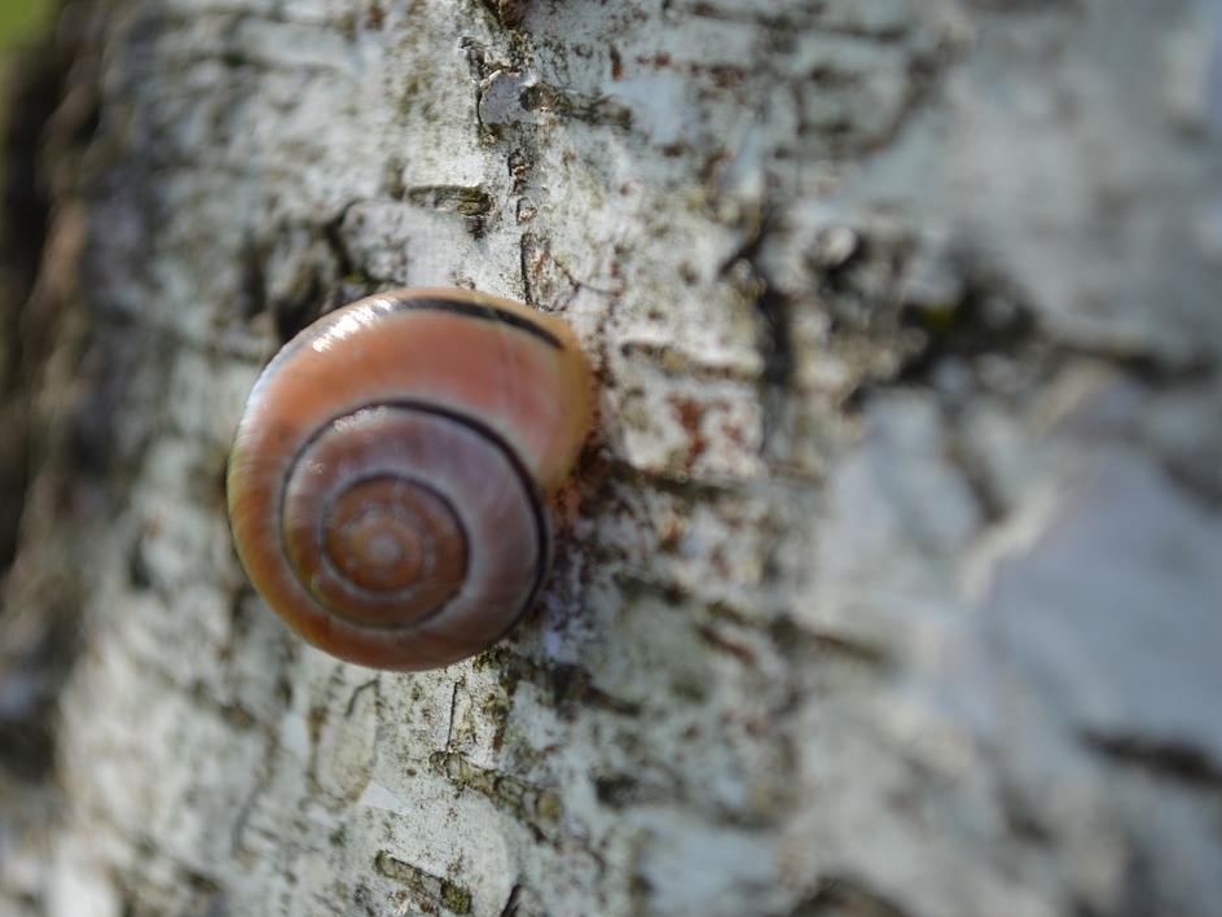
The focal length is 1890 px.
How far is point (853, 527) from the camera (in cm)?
8.2
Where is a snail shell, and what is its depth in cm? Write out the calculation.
Pixel: (408, 474)
Opposite edges: (312, 643), (508, 302)
Size in pixels = sqrt((508 - 312)^2 + (643 - 302)^2) = 393 px
Actual size ≈ 2.0 cm
Depth = focal length * actual size / size in pixels = 1890 * 2.0 / 393 = 9.6 cm
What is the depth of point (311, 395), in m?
0.10
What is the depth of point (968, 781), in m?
0.08
